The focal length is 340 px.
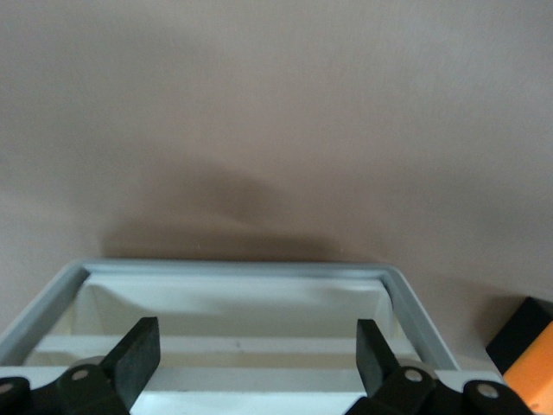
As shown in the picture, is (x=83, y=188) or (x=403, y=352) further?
(x=83, y=188)

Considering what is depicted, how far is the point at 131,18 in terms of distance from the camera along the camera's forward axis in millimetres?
218

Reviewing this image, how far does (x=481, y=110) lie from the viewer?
0.244 meters

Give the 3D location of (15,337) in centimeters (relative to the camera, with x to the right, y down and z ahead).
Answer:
(-16.6, 7.9, 20.9)

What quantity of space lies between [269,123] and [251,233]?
96 millimetres

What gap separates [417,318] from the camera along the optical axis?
0.243 meters

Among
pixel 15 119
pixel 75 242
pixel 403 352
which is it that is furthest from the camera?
pixel 75 242

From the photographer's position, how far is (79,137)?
0.252 meters

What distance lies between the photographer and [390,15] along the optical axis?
0.218m

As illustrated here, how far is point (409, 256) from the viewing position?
300 millimetres

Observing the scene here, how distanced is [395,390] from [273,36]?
214mm

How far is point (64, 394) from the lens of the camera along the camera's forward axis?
0.097 meters

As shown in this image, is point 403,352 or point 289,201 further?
point 289,201

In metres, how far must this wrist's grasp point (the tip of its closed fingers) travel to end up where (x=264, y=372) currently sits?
0.020

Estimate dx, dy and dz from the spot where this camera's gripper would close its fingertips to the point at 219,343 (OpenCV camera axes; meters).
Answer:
(-0.029, 0.025, 0.056)

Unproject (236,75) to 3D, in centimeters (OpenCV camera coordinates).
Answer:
(-3.0, -9.5, 23.4)

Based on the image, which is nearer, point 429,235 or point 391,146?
point 391,146

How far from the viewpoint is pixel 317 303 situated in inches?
11.55

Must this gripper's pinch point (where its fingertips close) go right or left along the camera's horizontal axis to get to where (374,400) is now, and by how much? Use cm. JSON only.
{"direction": "right", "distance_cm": 3.5}

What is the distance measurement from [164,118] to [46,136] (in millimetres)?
93

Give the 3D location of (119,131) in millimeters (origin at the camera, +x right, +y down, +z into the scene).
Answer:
(-120, -60, 251)

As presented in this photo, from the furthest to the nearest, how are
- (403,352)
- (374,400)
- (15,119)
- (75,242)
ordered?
(75,242)
(15,119)
(403,352)
(374,400)

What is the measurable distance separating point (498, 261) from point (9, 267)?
0.447 meters

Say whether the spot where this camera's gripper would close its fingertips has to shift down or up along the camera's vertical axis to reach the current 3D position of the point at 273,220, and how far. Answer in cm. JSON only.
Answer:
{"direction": "up", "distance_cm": 5.5}

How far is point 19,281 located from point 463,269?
1.355ft

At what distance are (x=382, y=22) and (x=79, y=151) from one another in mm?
239

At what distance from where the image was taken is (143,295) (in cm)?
28.5
